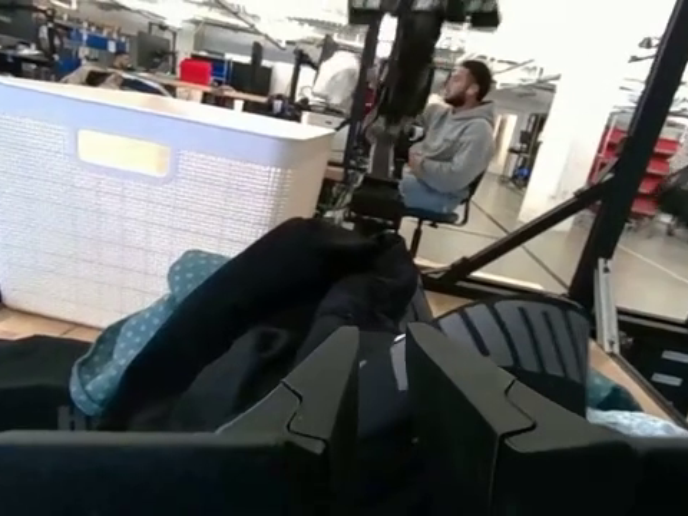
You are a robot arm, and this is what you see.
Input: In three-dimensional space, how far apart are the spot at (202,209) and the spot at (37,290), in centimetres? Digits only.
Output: 20.4
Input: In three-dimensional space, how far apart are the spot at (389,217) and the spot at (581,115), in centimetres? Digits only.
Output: 462.2
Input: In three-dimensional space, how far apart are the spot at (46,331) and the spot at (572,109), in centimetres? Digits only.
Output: 508.2
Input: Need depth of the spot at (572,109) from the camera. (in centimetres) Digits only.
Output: 457.3
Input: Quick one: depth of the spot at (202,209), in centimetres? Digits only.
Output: 40.7
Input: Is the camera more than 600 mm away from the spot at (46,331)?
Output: No.
